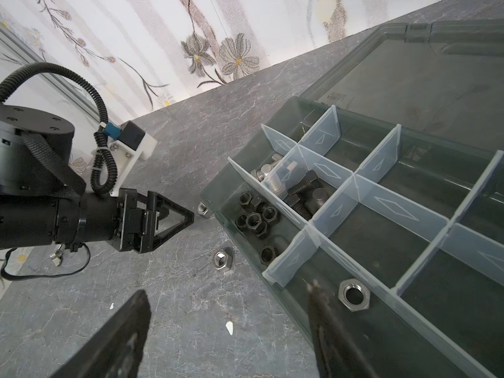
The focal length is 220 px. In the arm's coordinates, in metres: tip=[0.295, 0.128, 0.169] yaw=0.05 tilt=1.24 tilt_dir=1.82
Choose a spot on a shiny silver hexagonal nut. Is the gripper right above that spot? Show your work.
Shiny silver hexagonal nut: at (354, 293)
Going straight down, the gripper lands at: (313, 342)
Gap right in the image ≈ 0.046 m
Gap up in the image ≈ 0.032 m
Image right, in the arm's axes = (cos(yaw), sin(yaw)) = (cos(0.05), sin(0.05)) = (0.999, 0.050)
Image up, in the arm's axes = (-sin(yaw), cos(yaw)) = (-0.050, 0.999)
Move = gap right × image right + gap up × image up = 0.046 × (0.999, 0.050) + 0.032 × (-0.050, 0.999) = (0.044, 0.034) m
Target = tip + move = (0.295, 0.128) + (0.044, 0.034) = (0.339, 0.162) m
Length of the move = √(0.044² + 0.034²) = 0.056 m
Lined up (within 0.02 m)? 0.056 ≥ 0.02, so no
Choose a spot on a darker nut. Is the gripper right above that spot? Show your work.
Darker nut: at (269, 214)
Going straight down, the gripper lands at: (313, 342)
Gap right in the image ≈ -0.021 m
Gap up in the image ≈ 0.130 m
Image right, in the arm's axes = (cos(yaw), sin(yaw)) = (cos(0.05), sin(0.05)) = (0.999, 0.050)
Image up, in the arm's axes = (-sin(yaw), cos(yaw)) = (-0.050, 0.999)
Move = gap right × image right + gap up × image up = -0.021 × (0.999, 0.050) + 0.130 × (-0.050, 0.999) = (-0.027, 0.129) m
Target = tip + move = (0.295, 0.128) + (-0.027, 0.129) = (0.268, 0.257) m
Length of the move = √((-0.027)² + 0.129²) = 0.132 m
Lined up (within 0.02 m)? 0.132 ≥ 0.02, so no
